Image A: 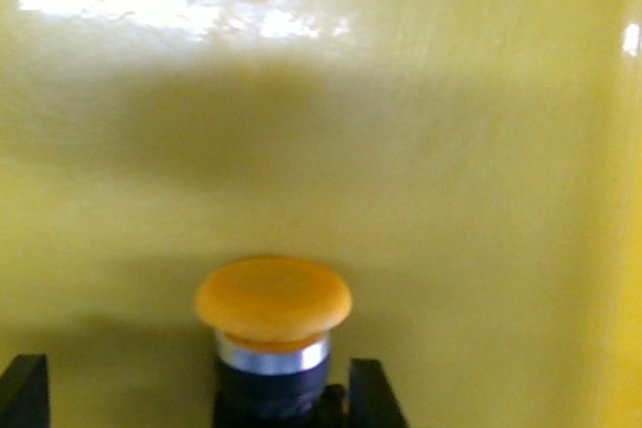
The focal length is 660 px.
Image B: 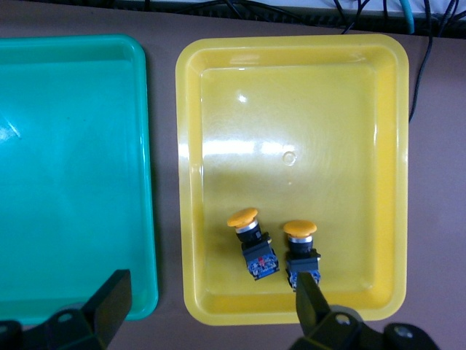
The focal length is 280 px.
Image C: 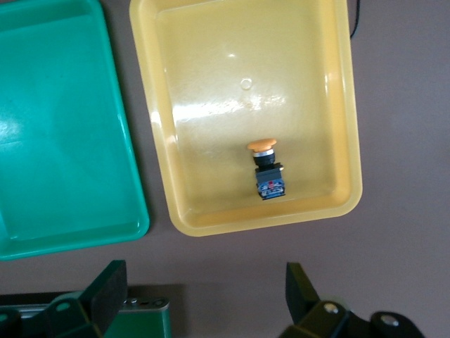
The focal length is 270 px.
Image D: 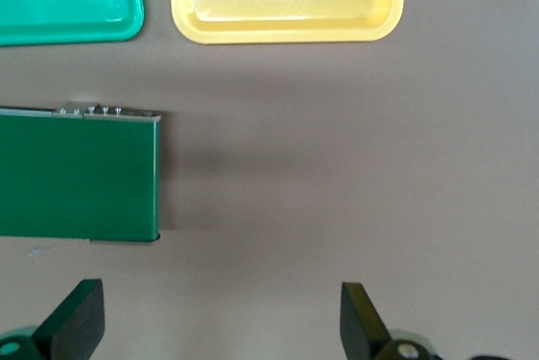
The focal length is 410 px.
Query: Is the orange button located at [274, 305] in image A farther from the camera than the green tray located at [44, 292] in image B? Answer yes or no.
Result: No
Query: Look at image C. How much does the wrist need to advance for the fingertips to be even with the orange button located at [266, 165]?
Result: 20.5 cm
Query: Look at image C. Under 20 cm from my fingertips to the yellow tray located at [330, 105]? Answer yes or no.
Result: No
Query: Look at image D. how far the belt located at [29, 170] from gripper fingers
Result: 37.6 cm
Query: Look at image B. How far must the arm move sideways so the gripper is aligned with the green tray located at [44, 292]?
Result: 23.0 cm to the left
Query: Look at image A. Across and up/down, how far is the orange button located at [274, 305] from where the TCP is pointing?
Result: 1.8 cm to the right and 2.2 cm up
